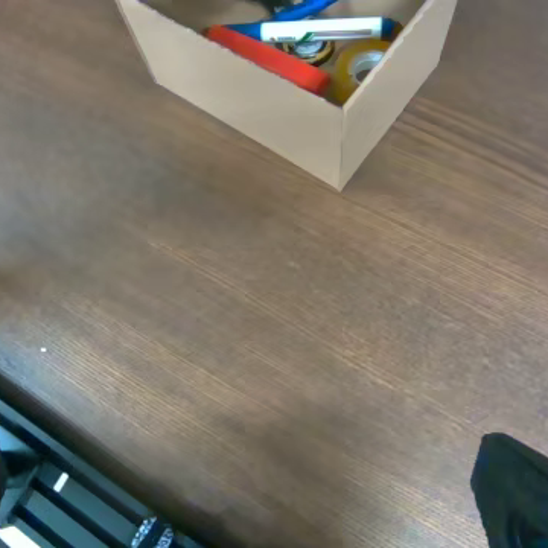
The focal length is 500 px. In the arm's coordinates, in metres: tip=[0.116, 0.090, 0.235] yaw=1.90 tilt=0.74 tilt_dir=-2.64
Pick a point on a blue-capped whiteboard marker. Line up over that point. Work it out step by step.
Blue-capped whiteboard marker: pixel (352, 28)
Where the gripper would land: (299, 433)
Gap right in the picture ~ 0.050 m
Gap up in the picture ~ 0.296 m
Picture right, in the arm's axes = (cos(yaw), sin(yaw)) = (cos(1.90), sin(1.90)) = (-0.323, 0.946)
Picture up, in the arm's axes = (-sin(yaw), cos(yaw)) = (-0.946, -0.323)
Move = gap right * picture right + gap up * picture up = 0.050 * (-0.323, 0.946) + 0.296 * (-0.946, -0.323) = (-0.296, -0.048) m
Goal = tip + move = (0.116, 0.090) + (-0.296, -0.048) = (-0.180, 0.042) m
Length of the move = sqrt((-0.296)**2 + (-0.048)**2) = 0.300 m
Lined up to begin with (within 0.02 m)? 0.300 >= 0.02, so no
